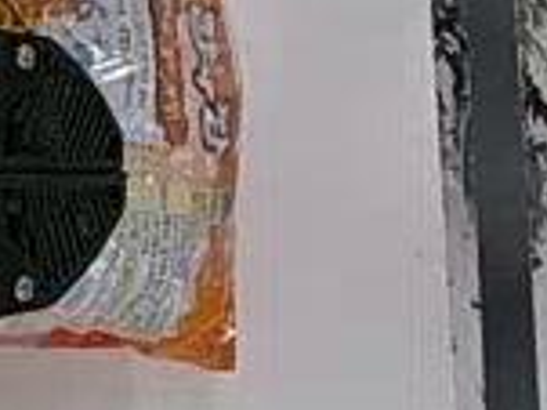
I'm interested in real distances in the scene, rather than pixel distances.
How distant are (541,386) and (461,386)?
47.0cm

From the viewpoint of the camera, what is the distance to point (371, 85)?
47.3 centimetres

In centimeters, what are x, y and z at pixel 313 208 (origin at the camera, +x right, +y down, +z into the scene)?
(2.2, 0.2, 42.1)

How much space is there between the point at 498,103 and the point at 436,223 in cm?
186.0

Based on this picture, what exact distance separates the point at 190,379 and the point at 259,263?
0.221ft

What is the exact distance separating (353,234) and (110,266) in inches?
8.28

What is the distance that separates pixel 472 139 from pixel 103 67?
6.442 feet

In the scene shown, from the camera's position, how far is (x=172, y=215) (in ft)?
0.897

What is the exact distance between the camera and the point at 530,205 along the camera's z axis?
7.699 ft

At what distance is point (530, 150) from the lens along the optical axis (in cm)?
239.1

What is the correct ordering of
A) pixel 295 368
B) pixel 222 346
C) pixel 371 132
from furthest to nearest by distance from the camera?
pixel 371 132
pixel 295 368
pixel 222 346

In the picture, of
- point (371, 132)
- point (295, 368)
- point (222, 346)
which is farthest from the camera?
point (371, 132)

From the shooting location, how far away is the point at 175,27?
284 mm

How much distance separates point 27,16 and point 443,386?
35.5cm

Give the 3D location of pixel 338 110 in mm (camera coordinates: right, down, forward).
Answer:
(38, -54, 447)

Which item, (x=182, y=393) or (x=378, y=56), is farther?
(x=378, y=56)

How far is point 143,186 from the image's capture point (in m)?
0.261

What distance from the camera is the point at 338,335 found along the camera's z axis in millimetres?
424

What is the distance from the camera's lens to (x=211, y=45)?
0.303 m

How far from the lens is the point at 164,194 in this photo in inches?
10.62

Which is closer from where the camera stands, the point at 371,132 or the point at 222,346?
the point at 222,346

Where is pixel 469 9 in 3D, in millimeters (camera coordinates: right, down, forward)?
(563, -564, 2192)
